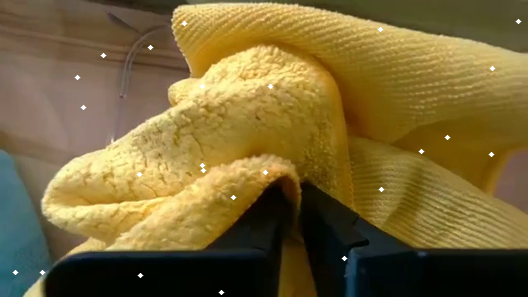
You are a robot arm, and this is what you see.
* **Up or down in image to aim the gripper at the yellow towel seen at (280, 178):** up
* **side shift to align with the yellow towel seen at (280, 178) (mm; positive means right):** -7
